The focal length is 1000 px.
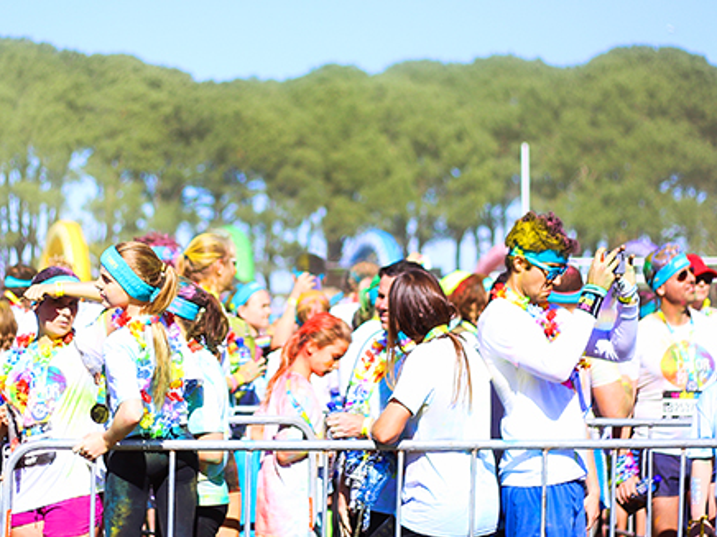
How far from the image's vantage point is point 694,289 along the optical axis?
611 centimetres

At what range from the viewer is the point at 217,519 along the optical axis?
173 inches

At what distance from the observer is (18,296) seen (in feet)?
22.4

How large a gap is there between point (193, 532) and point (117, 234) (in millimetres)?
38053

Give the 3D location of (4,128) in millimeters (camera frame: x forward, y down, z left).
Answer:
(40125, -5690, 14403)

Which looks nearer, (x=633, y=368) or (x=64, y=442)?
(x=64, y=442)

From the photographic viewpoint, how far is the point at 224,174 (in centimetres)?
4526

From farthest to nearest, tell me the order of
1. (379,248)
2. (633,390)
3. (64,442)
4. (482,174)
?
1. (482,174)
2. (379,248)
3. (633,390)
4. (64,442)

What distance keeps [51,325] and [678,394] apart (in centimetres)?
363

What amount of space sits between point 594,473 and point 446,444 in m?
1.11

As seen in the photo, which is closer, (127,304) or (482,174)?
(127,304)

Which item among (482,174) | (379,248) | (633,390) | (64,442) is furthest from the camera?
(482,174)

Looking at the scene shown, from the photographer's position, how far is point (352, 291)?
10.4 meters

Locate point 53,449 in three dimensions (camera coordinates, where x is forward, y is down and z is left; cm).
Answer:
(374, 69, 116)

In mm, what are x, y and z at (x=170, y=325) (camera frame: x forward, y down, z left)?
(4113, 239, 781)

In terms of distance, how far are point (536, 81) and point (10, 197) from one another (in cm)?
2381

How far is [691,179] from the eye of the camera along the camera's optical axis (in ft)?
139

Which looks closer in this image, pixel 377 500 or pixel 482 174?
pixel 377 500

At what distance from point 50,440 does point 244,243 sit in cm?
1891

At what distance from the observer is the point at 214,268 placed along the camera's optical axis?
552cm

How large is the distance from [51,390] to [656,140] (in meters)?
41.4

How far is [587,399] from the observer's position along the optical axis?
4.73m

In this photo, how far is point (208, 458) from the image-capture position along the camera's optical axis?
14.3ft
